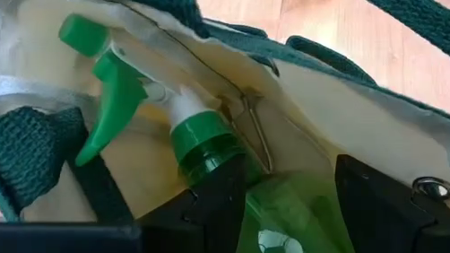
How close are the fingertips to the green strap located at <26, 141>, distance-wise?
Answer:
3.3 inches
